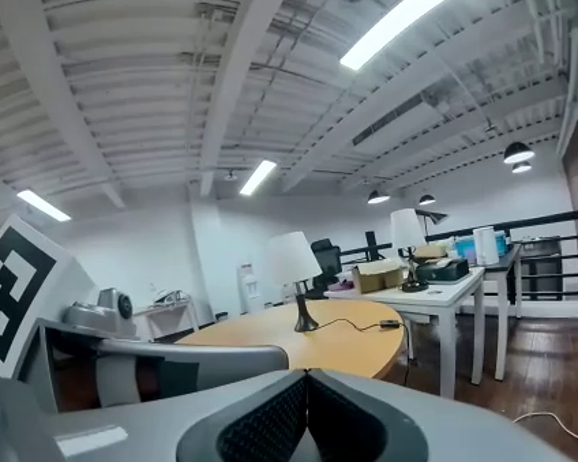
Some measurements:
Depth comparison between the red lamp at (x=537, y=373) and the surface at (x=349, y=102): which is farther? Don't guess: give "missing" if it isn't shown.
missing

Which is nearest the camera out of the surface at (x=442, y=296) and the surface at (x=132, y=295)?
the surface at (x=442, y=296)

Locate a lamp and estimate the distance from the camera (m). Don't guess: give "missing" if it isn't shown.
(x=293, y=260), 0.68 metres

